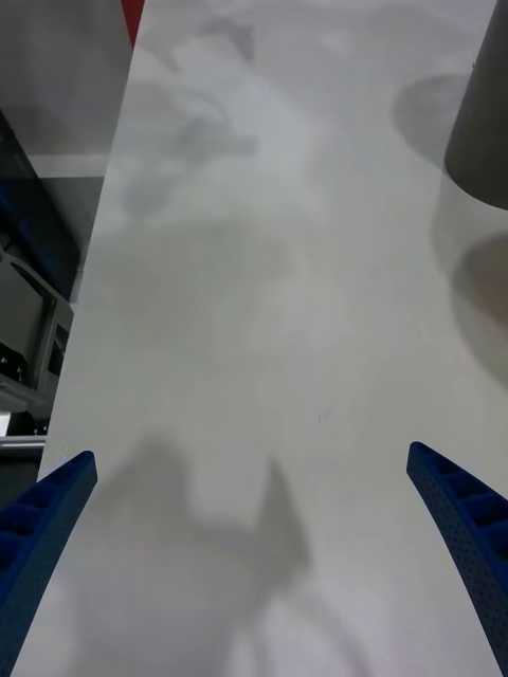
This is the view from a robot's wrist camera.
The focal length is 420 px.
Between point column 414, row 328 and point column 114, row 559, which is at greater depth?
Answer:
Point column 414, row 328.
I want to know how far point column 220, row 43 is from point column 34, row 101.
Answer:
About 72.4 centimeters.
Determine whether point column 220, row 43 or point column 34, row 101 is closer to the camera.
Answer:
Point column 220, row 43.
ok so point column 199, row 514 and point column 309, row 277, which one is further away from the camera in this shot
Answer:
Point column 309, row 277.
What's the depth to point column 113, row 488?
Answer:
About 32.5 centimeters.
